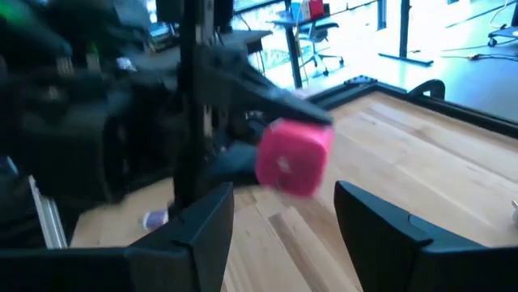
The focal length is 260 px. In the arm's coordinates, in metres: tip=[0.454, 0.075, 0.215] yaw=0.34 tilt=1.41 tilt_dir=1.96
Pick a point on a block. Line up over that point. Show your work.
Block: pixel (293, 156)
Going straight down, the gripper lands: below the picture
Offset right in the picture ≈ 0.003 m
Offset up in the picture ≈ 0.027 m
Picture right, in the arm's axes = (cos(yaw), sin(yaw)) = (cos(0.34), sin(0.34)) = (0.943, 0.333)
Picture up, in the arm's axes = (-sin(yaw), cos(yaw)) = (-0.333, 0.943)
Move = offset right · picture right + offset up · picture up = 0.003 · (0.943, 0.333) + 0.027 · (-0.333, 0.943) = (-0.006, 0.026) m
New position = tip + move = (0.454, 0.075) + (-0.006, 0.026) = (0.448, 0.101) m
Length of the move = √((-0.006)² + 0.026²) = 0.027 m
Already lined up (within 0.02 m)? 0.027 ≥ 0.02, so no
